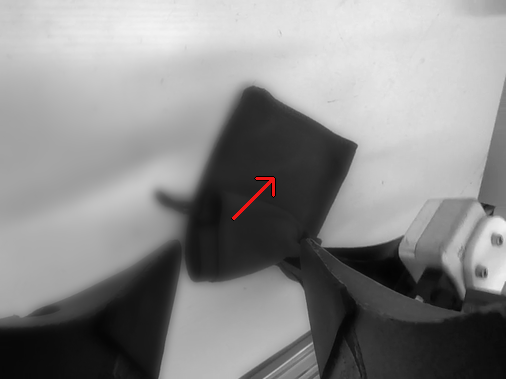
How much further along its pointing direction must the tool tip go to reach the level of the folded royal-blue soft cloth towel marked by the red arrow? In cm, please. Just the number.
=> 10.7
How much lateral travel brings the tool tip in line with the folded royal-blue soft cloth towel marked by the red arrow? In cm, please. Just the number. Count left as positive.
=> -2.2
